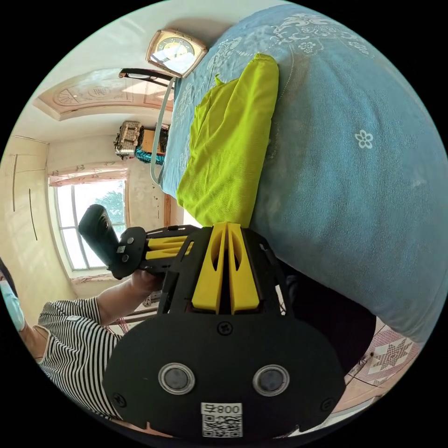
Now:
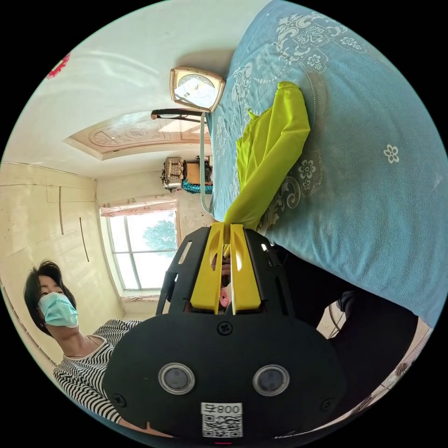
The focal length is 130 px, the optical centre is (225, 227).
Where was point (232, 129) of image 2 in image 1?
[196, 96]
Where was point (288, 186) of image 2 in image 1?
hidden
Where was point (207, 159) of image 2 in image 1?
[166, 127]
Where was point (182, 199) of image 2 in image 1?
[133, 168]
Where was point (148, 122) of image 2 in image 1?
[114, 80]
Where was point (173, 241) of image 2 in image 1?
[122, 215]
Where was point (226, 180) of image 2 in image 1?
[178, 149]
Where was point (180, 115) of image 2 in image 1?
[149, 77]
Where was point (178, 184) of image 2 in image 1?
[131, 151]
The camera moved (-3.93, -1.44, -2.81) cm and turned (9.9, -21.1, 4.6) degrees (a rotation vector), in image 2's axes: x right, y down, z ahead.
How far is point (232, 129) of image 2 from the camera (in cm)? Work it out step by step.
Match in image 1: (196, 96)
Lens distortion: too large to triangulate
Depth ≈ 61.6 cm
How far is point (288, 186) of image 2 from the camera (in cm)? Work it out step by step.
Match in image 1: hidden, so can't triangulate
Depth ≈ 29.1 cm
